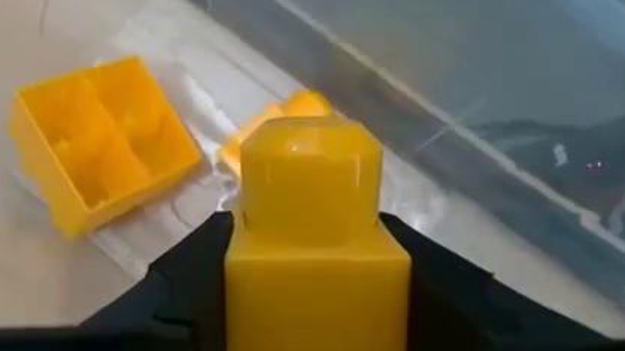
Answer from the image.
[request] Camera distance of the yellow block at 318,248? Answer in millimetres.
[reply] 86 mm
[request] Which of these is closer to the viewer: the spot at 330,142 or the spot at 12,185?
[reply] the spot at 330,142
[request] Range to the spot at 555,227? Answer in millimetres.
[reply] 270 mm
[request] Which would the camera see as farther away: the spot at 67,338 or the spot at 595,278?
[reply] the spot at 595,278
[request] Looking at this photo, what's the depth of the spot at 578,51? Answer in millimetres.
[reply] 289 mm
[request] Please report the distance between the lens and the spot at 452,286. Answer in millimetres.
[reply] 75 mm
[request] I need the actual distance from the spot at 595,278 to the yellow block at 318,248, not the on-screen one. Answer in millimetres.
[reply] 244 mm
